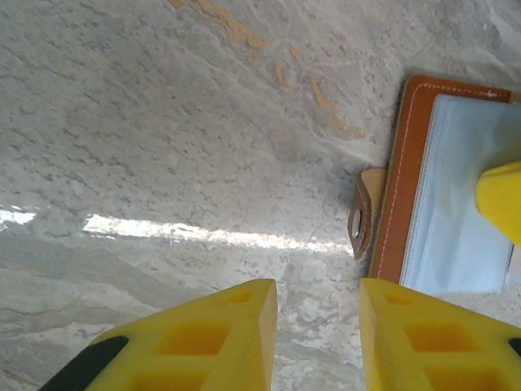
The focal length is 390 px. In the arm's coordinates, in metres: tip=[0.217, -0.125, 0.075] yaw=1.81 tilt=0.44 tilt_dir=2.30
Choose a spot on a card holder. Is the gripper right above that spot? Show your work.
Card holder: pixel (407, 173)
Going straight down, the gripper lands at: (254, 206)
Error right in the picture ~ 0.066 m
Error up in the picture ~ 0.006 m
Picture right, in the arm's axes = (cos(yaw), sin(yaw)) = (cos(1.81), sin(1.81)) = (-0.237, 0.972)
Picture up, in the arm's axes = (-sin(yaw), cos(yaw)) = (-0.972, -0.237)
Move = error right * picture right + error up * picture up = 0.066 * (-0.237, 0.972) + 0.006 * (-0.972, -0.237) = (-0.021, 0.063) m
New position = tip + move = (0.217, -0.125) + (-0.021, 0.063) = (0.196, -0.062) m
Length of the move = sqrt((-0.021)**2 + 0.063**2) = 0.066 m
Lined up (within 0.02 m)? 0.066 >= 0.02, so no
